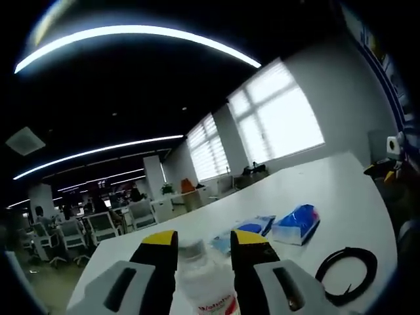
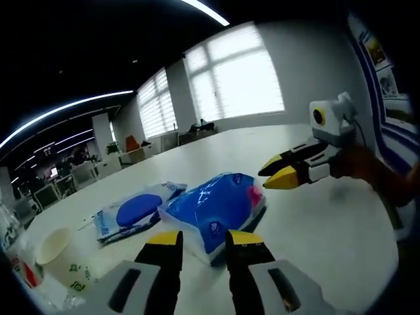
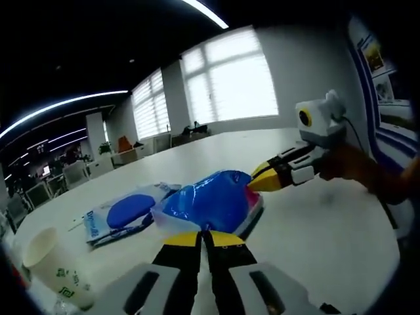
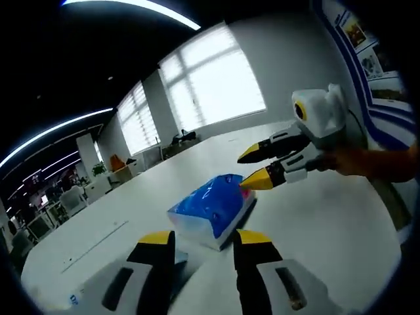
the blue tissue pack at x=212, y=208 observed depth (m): 0.2
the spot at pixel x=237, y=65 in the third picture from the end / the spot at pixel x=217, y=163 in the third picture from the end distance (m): 2.7
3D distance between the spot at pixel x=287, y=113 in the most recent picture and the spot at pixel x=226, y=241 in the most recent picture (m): 2.2
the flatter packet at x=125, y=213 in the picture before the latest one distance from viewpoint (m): 0.2
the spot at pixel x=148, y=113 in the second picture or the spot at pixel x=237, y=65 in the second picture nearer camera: spot at pixel x=237, y=65 in the second picture
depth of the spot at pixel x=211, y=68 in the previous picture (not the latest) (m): 2.5
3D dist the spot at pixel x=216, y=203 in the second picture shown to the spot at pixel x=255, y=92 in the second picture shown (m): 2.7
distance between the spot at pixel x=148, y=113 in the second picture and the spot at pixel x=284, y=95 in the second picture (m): 4.3
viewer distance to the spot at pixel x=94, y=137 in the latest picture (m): 4.6
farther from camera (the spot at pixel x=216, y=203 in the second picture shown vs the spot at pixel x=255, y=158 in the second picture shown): spot at pixel x=255, y=158 in the second picture shown
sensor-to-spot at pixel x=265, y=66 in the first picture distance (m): 2.4
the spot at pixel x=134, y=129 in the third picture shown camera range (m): 4.6
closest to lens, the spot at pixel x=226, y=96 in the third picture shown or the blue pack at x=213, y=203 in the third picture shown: blue pack at x=213, y=203 in the third picture shown
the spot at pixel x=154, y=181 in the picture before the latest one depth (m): 0.4
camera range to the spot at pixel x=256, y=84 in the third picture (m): 2.1
